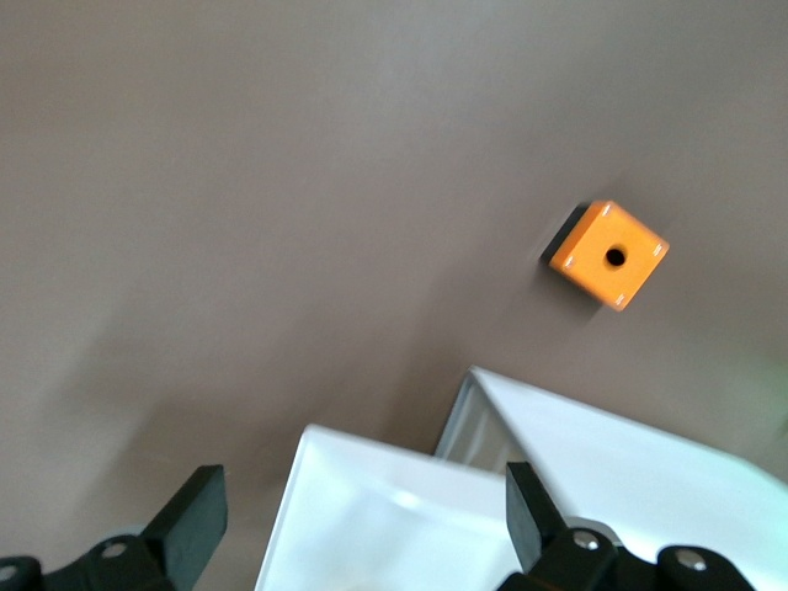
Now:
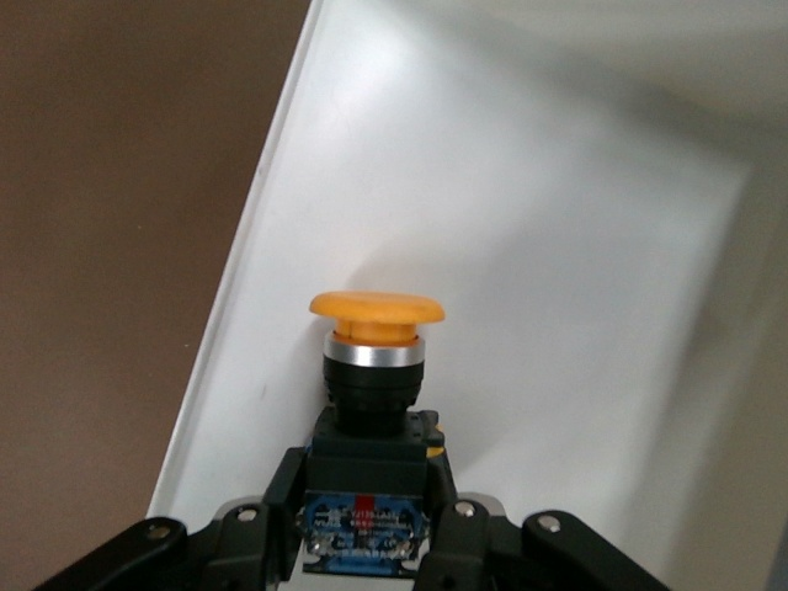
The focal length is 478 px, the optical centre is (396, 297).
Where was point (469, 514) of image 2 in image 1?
on the gripper
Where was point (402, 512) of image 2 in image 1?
out of view
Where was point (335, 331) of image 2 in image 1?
out of view
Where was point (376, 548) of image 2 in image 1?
out of view
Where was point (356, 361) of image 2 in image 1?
out of view
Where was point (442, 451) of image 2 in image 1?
on the gripper
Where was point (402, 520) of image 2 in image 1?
out of view
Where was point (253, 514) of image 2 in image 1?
on the gripper
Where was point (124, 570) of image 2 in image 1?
on the gripper
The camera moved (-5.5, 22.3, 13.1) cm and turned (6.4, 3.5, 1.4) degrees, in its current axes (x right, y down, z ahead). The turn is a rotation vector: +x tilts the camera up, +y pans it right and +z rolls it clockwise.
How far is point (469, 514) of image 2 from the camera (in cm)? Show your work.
In image 1: it moves with the camera, so can't triangulate
Depth ≈ 11.4 cm
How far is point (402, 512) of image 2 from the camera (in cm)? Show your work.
In image 1: out of view, so can't triangulate
Depth ≈ 12.7 cm
